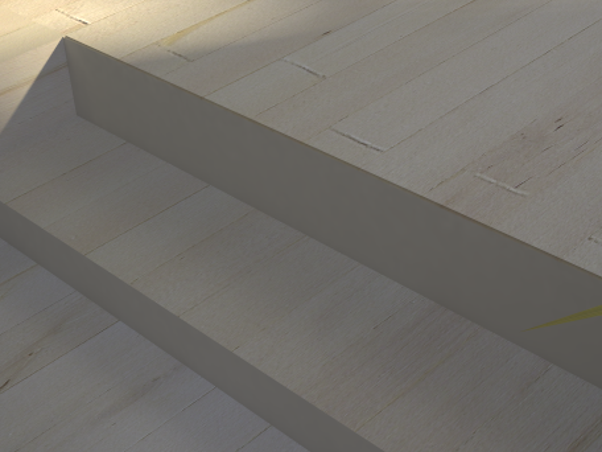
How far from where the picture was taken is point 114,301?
1889mm

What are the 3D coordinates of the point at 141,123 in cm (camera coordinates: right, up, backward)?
(-29, 19, -212)

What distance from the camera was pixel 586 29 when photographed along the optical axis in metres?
2.07

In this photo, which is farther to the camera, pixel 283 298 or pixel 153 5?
pixel 153 5

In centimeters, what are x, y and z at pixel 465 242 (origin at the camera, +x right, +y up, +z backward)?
(23, -2, -163)

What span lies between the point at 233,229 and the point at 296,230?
4.1 inches

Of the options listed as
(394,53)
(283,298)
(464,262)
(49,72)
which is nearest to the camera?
(464,262)

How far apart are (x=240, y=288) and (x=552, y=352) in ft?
1.56

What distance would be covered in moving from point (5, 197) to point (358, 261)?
0.66 m

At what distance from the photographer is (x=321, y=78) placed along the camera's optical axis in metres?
1.98

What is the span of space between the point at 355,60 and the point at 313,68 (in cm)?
8

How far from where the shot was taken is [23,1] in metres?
2.35

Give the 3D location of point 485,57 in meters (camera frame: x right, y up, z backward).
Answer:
(0.32, 0.29, -2.01)

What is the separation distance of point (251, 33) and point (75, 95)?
0.38m

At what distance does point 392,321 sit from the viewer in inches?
67.4

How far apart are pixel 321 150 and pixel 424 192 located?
20cm

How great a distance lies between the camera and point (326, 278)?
181 cm

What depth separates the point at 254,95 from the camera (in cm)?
195

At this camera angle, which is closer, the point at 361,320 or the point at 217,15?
the point at 361,320

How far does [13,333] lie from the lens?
6.21 feet

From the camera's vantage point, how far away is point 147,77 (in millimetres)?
2038

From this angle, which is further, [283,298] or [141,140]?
[141,140]

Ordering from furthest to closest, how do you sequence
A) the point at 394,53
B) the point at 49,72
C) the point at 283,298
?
1. the point at 49,72
2. the point at 394,53
3. the point at 283,298
